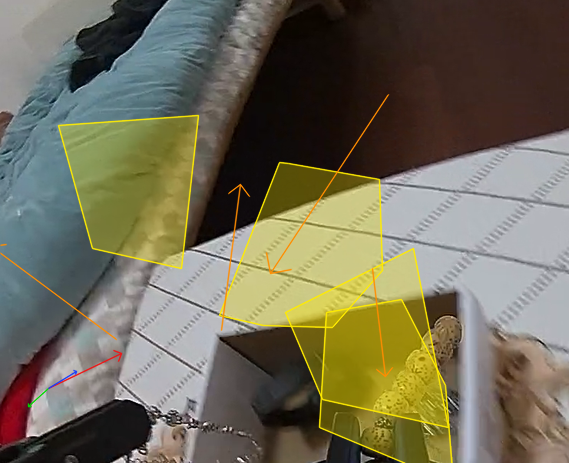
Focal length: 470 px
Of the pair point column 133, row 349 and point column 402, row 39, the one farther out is point column 402, row 39.
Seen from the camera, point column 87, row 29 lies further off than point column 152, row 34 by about 0.559 metres.
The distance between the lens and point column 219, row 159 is 0.840 metres.
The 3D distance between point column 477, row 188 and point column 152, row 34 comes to 0.820 metres.
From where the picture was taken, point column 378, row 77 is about 1.477 metres away.
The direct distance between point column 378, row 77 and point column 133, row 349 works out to 1.253 metres.
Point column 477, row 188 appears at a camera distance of 0.364 metres.
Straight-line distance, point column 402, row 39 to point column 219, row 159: 1.059 metres.
